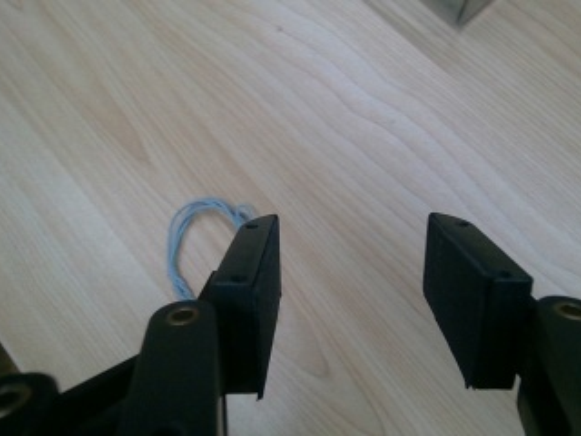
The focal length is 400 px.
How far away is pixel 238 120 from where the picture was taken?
23.1 centimetres

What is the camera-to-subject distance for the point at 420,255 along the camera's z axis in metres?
0.20

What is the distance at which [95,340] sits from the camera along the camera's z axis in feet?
0.70

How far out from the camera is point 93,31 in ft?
0.84

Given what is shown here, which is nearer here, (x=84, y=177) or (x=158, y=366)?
(x=158, y=366)

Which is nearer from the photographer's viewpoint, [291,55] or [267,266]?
[267,266]

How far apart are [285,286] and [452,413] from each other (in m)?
0.10

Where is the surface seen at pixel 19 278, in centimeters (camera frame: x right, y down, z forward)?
(-14.7, 3.3, 22.5)

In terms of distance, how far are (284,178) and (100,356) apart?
13.3 centimetres

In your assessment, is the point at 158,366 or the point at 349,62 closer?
the point at 158,366

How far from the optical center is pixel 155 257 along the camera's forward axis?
8.61 inches

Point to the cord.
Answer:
(177,240)

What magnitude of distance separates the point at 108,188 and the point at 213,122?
2.75 inches

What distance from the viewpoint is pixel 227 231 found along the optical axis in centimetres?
21.7

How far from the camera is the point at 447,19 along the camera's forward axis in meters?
0.23

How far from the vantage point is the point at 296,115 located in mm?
228

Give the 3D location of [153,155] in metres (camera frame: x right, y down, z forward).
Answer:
(-0.078, -0.036, 0.232)

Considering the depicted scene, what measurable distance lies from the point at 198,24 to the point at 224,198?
115 mm
